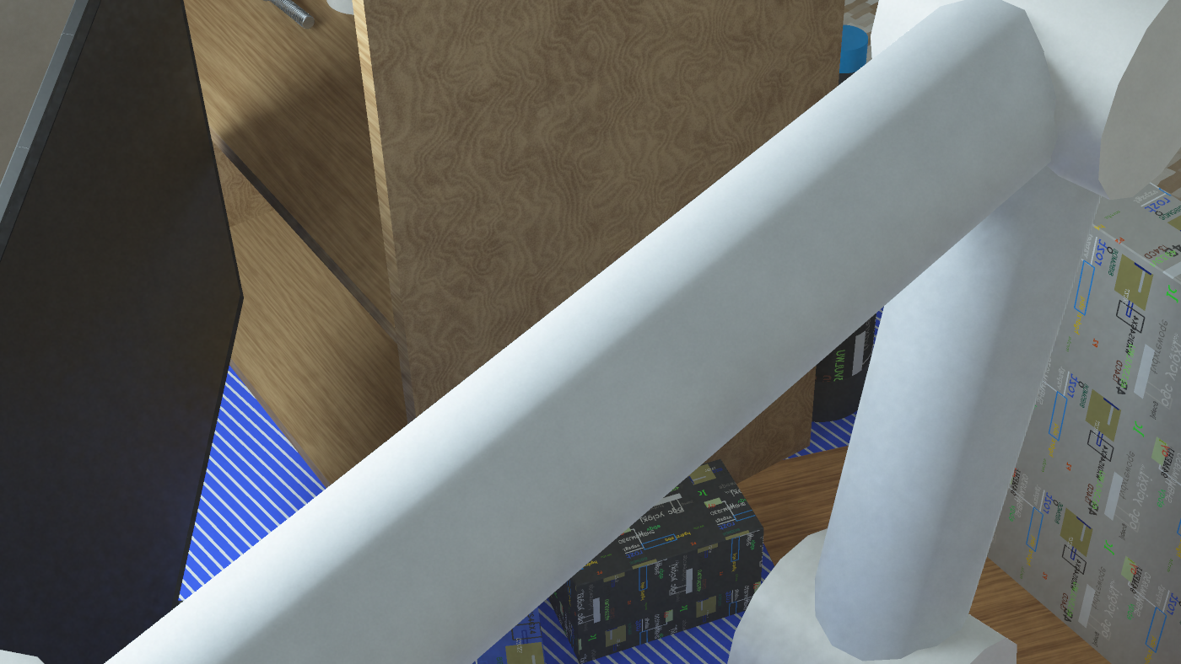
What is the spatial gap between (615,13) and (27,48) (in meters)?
1.21

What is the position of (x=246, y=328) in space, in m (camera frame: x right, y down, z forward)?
(-0.264, -0.003, 1.364)

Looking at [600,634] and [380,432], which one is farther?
[380,432]

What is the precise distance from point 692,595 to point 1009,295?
0.40 meters

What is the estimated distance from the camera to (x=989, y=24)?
2.377ft

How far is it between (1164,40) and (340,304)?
0.80 m

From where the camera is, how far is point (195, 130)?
3.506 feet

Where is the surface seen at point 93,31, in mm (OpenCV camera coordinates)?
(-241, -146, 861)

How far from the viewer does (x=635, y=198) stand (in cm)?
102.1

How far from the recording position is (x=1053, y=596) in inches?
44.95

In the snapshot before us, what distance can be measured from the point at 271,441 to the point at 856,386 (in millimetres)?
425

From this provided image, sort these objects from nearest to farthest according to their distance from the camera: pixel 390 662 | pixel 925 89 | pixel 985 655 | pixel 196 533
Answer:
pixel 390 662 < pixel 925 89 < pixel 985 655 < pixel 196 533

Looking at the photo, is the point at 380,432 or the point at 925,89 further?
the point at 380,432

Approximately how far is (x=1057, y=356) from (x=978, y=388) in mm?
237

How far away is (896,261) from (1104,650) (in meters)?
0.52

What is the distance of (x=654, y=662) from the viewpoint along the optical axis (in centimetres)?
113.0

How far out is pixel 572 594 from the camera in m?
1.10

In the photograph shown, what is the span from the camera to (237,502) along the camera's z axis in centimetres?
124.4

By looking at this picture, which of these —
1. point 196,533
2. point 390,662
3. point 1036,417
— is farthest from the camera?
point 196,533

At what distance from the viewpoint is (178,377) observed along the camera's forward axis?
3.324 feet

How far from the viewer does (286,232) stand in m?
1.45

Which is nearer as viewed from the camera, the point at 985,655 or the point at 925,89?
the point at 925,89

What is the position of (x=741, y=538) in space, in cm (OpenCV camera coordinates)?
(9.4, 12.9, 111.0)
